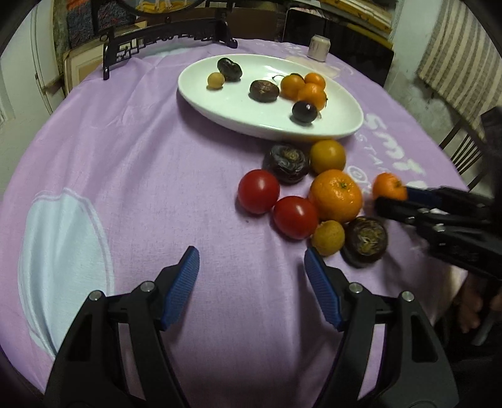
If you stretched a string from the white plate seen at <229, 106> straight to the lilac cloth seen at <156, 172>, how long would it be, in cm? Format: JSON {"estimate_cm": 12.2}
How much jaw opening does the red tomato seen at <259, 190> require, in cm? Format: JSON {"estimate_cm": 2.8}
